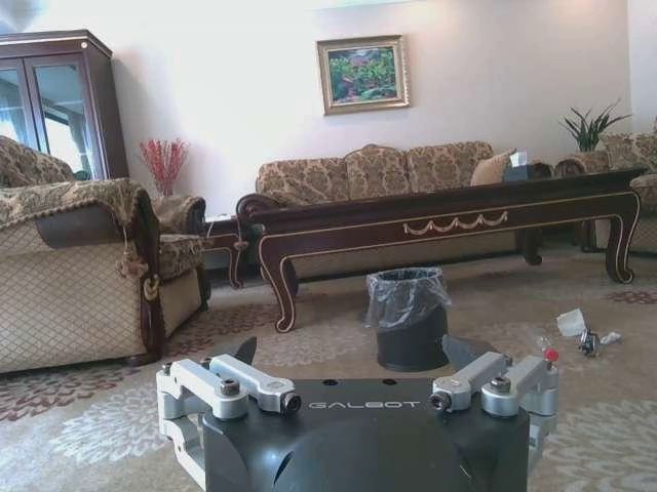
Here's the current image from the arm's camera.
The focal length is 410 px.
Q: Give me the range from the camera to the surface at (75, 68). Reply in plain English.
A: The depth is 3.1 m.
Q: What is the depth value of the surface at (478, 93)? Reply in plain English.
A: Around 3.7 m.
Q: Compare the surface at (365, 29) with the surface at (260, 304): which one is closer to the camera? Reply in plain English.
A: The surface at (260, 304) is in front.
